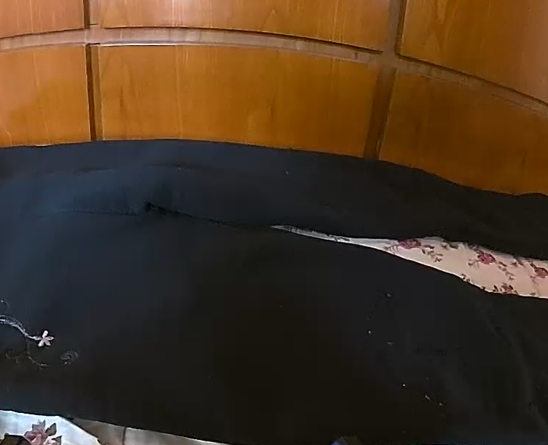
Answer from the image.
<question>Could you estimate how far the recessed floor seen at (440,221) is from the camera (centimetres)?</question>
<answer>I can't spot any recessed floor.</answer>
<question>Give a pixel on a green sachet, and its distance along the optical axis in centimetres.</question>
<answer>I can't find the green sachet in this picture.</answer>
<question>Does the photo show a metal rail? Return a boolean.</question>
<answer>false</answer>
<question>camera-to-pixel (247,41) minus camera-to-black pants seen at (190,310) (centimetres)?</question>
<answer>27.2 cm</answer>
